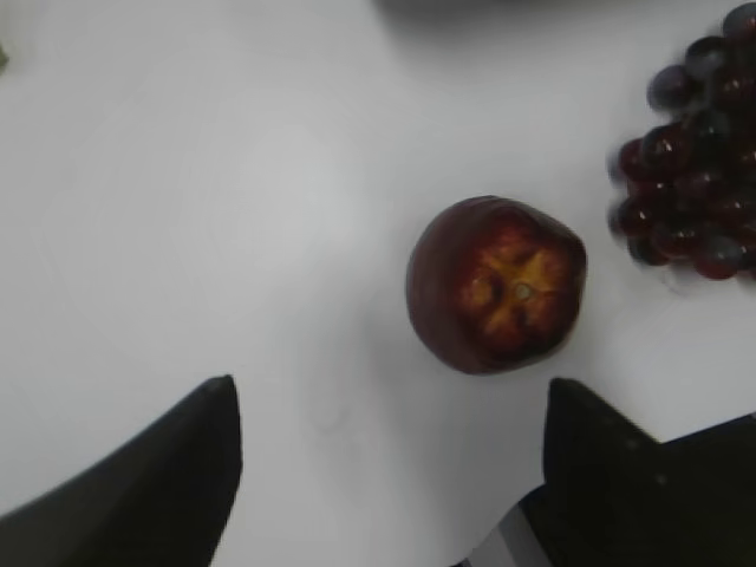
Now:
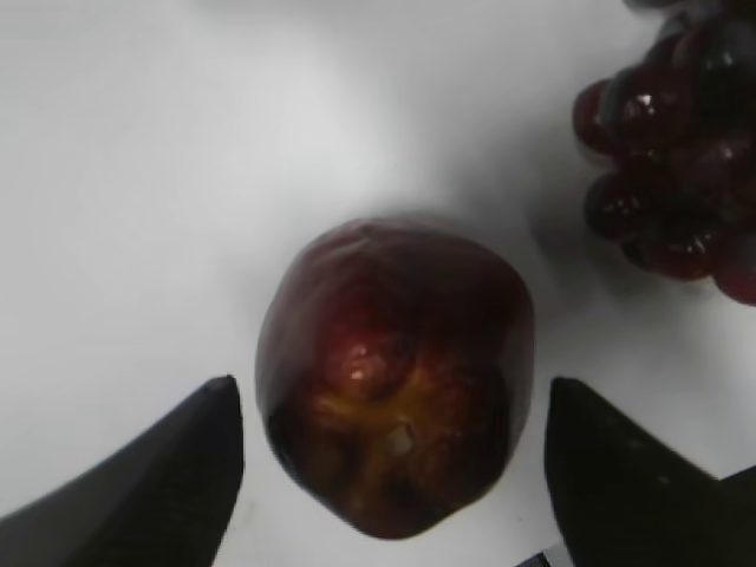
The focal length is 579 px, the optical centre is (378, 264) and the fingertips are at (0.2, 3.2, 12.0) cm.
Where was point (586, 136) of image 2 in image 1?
[626, 168]
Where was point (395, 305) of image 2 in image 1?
[529, 218]
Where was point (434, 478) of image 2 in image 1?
[541, 313]
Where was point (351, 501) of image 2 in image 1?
[490, 323]
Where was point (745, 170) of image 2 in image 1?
[716, 194]
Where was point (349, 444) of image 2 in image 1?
[498, 284]
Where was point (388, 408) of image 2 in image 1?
[519, 272]
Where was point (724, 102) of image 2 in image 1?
[708, 152]
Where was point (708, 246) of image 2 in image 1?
[694, 233]
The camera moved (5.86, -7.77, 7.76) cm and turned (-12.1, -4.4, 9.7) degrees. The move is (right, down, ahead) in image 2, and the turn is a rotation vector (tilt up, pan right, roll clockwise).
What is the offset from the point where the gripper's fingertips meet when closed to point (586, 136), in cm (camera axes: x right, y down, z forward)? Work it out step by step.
Same point in image 1: (626, 168)
Lens distortion: small
Corrected for the turn = (626, 168) rotated by (12.1, 4.4, -9.7) degrees = (667, -20)
Disparity in y = -20 - 136 = -156 px
Pixels from centre = -20 - 264 = -284 px
Depth = (focal length · move down - pixels from centre · move ahead) / disparity = (579 · (-7.77) - (-284) · 7.76) / (-156) = (-4498.83 - (-2203.84)) / (-156) = -2294.99 / (-156) = 14.7 cm
Right of the camera = (x - centre x) · depth / focal length = (586 - 378) · 14.7 / 579 = 5.3 cm
Down from the camera = (y - centre y) · depth / focal length = (136 - 264) · 14.7 / 579 = -3.2 cm
Offset = (right, down, depth) - fingertips = (5.3, -3.2, 14.7) - (0.2, 3.2, 12.0) = (5.1, -6.4, 2.7) cm
Between the fingers? no
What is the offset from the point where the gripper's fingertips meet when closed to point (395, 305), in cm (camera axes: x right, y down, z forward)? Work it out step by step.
Same point in image 1: (529, 218)
Lens distortion: small
Corrected for the turn = (529, 218) rotated by (12.1, 4.4, -9.7) degrees = (564, 58)
Disparity in y = 58 - 305 = -247 px
Pixels from centre = 58 - 264 = -206 px
Depth = (focal length · move down - pixels from centre · move ahead) / disparity = (579 · (-7.77) - (-206) · 7.76) / (-247) = (-4498.83 - (-1598.56)) / (-247) = -2900.27 / (-247) = 11.7 cm
Right of the camera = (x - centre x) · depth / focal length = (395 - 378) · 11.7 / 579 = 0.3 cm
Down from the camera = (y - centre y) · depth / focal length = (305 - 264) · 11.7 / 579 = 0.8 cm
Offset = (right, down, depth) - fingertips = (0.3, 0.8, 11.7) - (0.2, 3.2, 12.0) = (0.1, -2.4, -0.3) cm
Between the fingers? no
